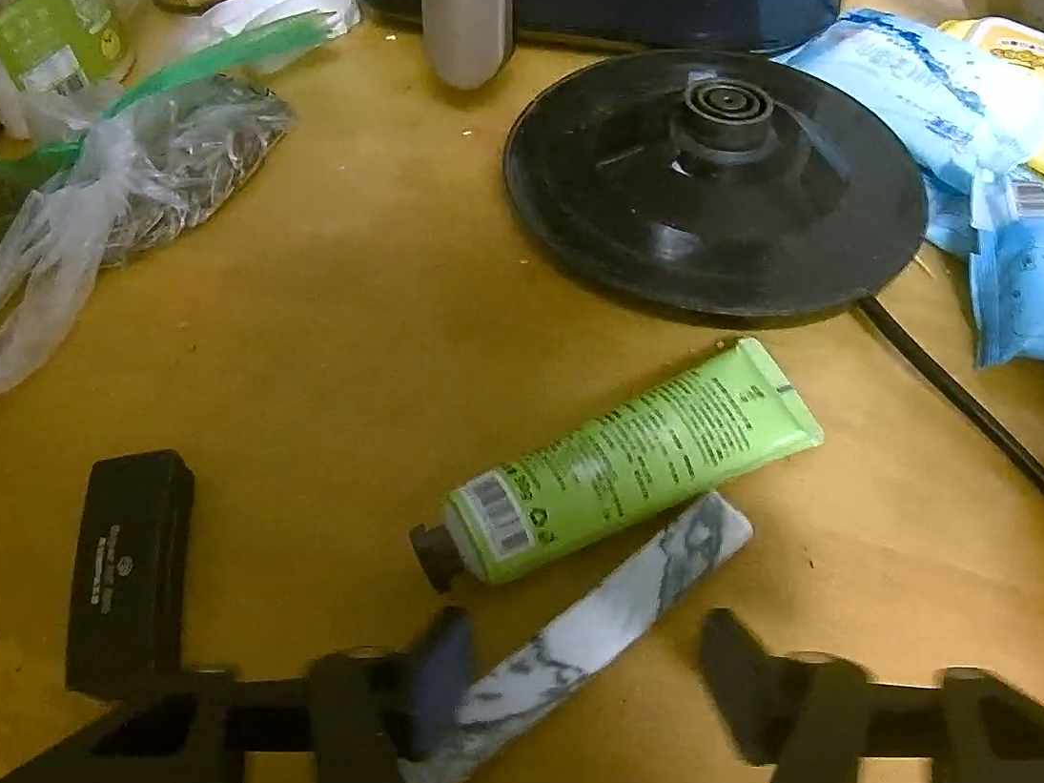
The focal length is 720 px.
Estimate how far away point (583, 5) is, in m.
0.268
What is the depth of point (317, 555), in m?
0.181
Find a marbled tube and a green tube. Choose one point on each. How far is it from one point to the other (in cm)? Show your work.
Marbled tube: at (596, 649), depth ~ 16.5 cm
Green tube: at (624, 459), depth ~ 17.5 cm
Gap across the image ~ 4.5 cm
Depth gap = 17.5 - 16.5 = 1.0 cm
Distance = sqrt(gap across the image**2 + depth gap**2) = sqrt(4.5**2 + 1.0**2) = 4.6 cm
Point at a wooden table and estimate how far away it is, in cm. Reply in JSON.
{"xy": [367, 323], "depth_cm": 21.9}
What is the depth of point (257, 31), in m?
0.278
